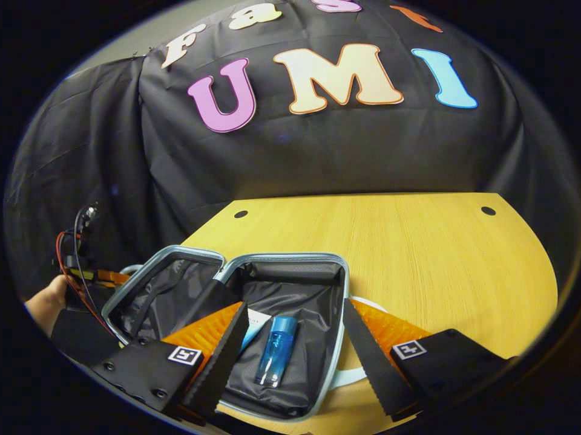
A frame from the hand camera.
The z-distance from the camera to the point at (400, 165) is 54.7 cm.
Taking depth into account, the point at (339, 338) and the point at (400, 165) are 59.5 cm apart.
The point at (256, 313) lies at a distance from the point at (275, 354) of about 10.6 cm.
A string stretched from the point at (382, 287) to the point at (264, 186) would measure 55.8 cm.
Along the camera's viewing axis, the point at (242, 138) is 61.7 cm out.
